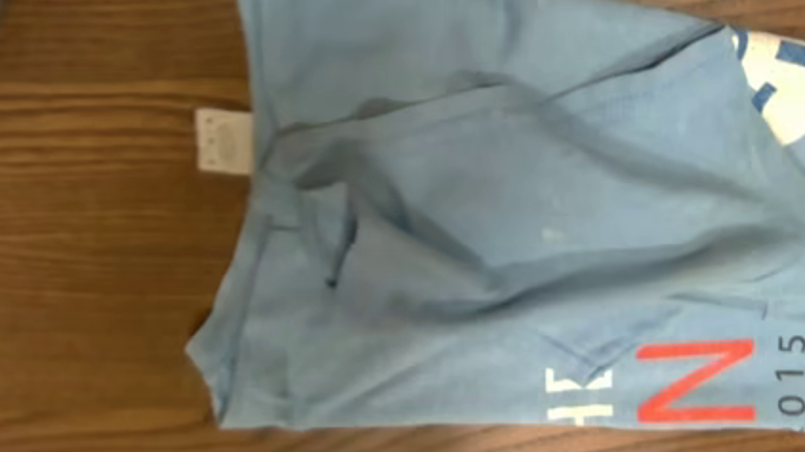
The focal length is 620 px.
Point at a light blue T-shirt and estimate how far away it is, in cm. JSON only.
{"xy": [577, 235], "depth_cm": 28.1}
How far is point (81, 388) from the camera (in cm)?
31.3
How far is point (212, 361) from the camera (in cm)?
30.4
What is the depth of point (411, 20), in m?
0.24
